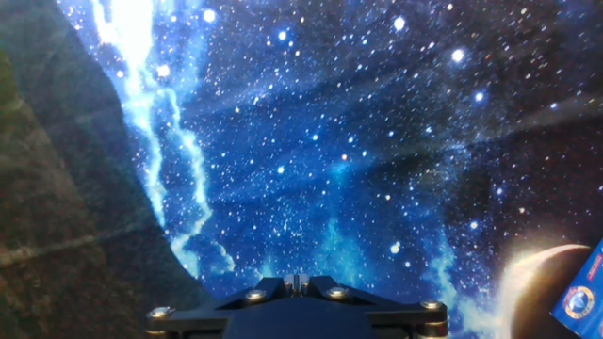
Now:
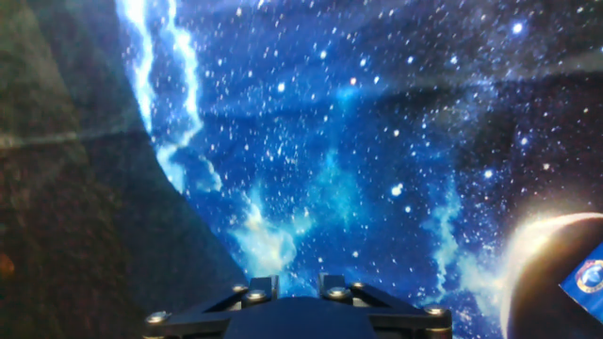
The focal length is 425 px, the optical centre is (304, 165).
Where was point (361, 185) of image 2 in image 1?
[362, 248]
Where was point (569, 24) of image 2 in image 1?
[521, 88]
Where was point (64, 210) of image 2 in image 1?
[85, 310]
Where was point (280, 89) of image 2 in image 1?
[280, 172]
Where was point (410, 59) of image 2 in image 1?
[391, 133]
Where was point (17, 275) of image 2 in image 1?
out of view
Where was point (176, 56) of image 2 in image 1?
[183, 154]
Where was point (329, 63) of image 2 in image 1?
[321, 144]
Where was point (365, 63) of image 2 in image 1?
[352, 141]
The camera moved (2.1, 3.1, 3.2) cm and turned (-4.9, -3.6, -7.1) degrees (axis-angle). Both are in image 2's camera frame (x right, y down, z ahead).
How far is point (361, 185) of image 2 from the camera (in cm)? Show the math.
Match in image 1: (362, 248)
Lens distortion: small
Corrected for the turn = (362, 248) rotated by (4.9, 3.6, 7.1) degrees = (380, 220)
Disparity in y = 220 − 185 = 35 px
Pixels from centre = 220 − 165 = 55 px
Depth = (focal length × move down − pixels from centre × move ahead) ÷ disparity = (425 × 3.1 − 55 × 3.2) ÷ 35 = (1317.5 − 176) ÷ 35 = 1141.5 ÷ 35 = 32.6 cm
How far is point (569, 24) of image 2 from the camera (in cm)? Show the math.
Match in image 1: (521, 88)
Lens distortion: small
Corrected for the turn = (521, 88) rotated by (4.9, 3.6, 7.1) degrees = (571, 77)
Disparity in y = 77 − 24 = 53 px
Pixels from centre = 77 − 165 = -88 px
Depth = (focal length × move down − pixels from centre × move ahead) ÷ disparity = (425 × 3.1 − (-88) × 3.2) ÷ 53 = (1317.5 − (-281.6)) ÷ 53 = 1599.1 ÷ 53 = 30.2 cm
